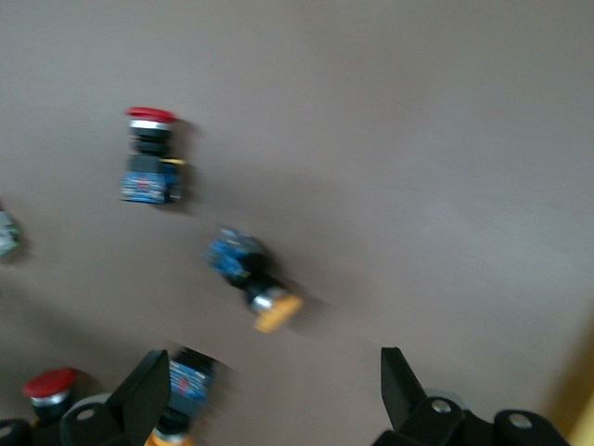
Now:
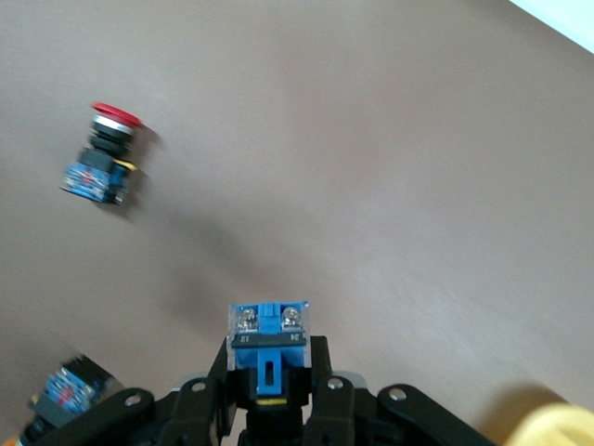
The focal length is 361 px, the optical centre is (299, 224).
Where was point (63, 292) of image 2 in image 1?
[151, 295]
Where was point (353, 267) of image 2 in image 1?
[421, 204]
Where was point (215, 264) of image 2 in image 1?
[283, 235]
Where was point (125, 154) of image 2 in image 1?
[169, 151]
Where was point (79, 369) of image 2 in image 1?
[186, 360]
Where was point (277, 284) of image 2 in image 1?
[348, 240]
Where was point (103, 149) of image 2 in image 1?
[149, 151]
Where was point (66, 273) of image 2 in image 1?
[148, 277]
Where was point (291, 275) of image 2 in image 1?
[361, 228]
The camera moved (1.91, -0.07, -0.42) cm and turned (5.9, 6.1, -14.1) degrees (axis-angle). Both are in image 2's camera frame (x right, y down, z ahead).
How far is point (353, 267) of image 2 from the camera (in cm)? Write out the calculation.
In image 1: (421, 204)
Lens distortion: small
Without the rotation = (421, 204) rotated by (-5.9, -6.1, 14.1) degrees = (377, 266)
Disparity in x = 377 - 353 = 24 px
Pixels from centre = 377 - 299 = 78 px
Depth = (focal length * move right - pixels from centre * move ahead) / disparity = (361 * 1.91 - 78 * (-0.42)) / 24 = (689.51 - (-32.76)) / 24 = 722.27 / 24 = 30.1 cm
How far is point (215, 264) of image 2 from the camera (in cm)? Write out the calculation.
In image 1: (283, 235)
Lens distortion: small
Without the rotation = (283, 235) rotated by (-5.9, -6.1, 14.1) degrees = (237, 263)
Disparity in x = 237 - 215 = 22 px
Pixels from centre = 237 - 299 = -62 px
Depth = (focal length * move right - pixels from centre * move ahead) / disparity = (361 * 1.91 - (-62) * (-0.42)) / 22 = (689.51 - 26.04) / 22 = 663.47 / 22 = 30.2 cm
